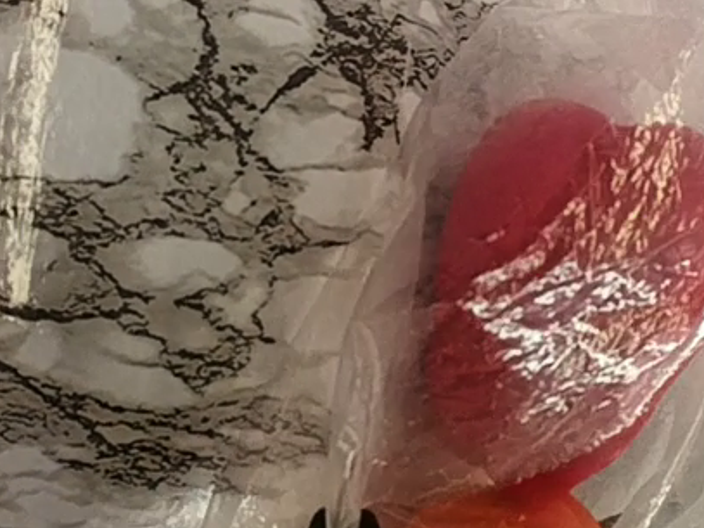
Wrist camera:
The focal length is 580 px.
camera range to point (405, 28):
13 cm
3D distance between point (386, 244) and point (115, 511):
8 cm
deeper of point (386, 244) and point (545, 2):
Point (545, 2)
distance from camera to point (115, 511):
10 cm
